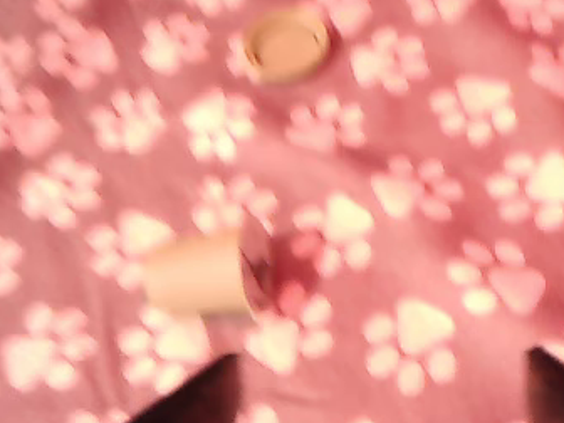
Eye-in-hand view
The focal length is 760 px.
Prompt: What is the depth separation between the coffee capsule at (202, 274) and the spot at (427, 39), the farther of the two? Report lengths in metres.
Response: 0.067 m.

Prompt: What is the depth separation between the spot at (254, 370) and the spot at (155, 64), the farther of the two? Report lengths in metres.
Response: 0.086 m.

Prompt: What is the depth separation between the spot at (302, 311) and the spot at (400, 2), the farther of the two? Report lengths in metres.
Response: 0.068 m.

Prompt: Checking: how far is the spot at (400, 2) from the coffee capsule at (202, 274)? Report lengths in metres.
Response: 0.162 m.

